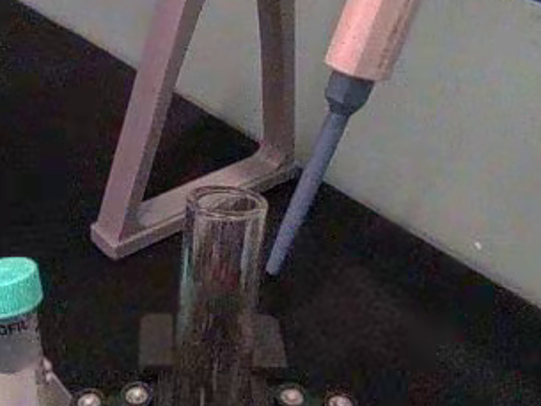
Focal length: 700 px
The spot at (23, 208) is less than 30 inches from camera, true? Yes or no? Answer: yes
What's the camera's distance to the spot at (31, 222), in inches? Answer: 16.8 inches
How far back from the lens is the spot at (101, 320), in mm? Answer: 373 millimetres
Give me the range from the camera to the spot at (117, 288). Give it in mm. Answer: 394 millimetres
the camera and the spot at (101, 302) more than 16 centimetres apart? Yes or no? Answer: yes
